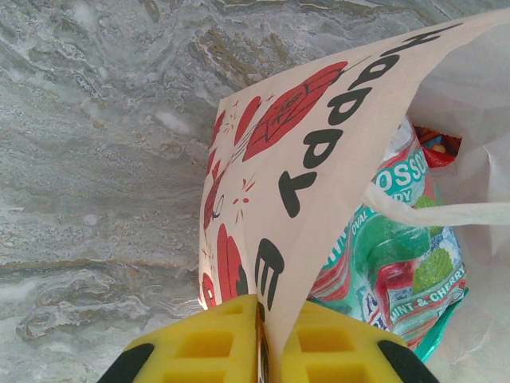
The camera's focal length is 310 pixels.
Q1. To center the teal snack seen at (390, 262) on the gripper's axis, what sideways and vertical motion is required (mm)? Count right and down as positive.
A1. (61, 22)

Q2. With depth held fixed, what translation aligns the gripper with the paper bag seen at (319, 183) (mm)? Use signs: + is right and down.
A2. (13, -41)

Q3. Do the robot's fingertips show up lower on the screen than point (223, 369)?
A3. nope

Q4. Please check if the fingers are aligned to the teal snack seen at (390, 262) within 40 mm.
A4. nope

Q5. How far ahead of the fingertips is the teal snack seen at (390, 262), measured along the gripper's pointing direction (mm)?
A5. 51

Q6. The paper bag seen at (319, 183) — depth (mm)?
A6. 74

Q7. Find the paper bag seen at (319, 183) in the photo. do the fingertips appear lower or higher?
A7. lower

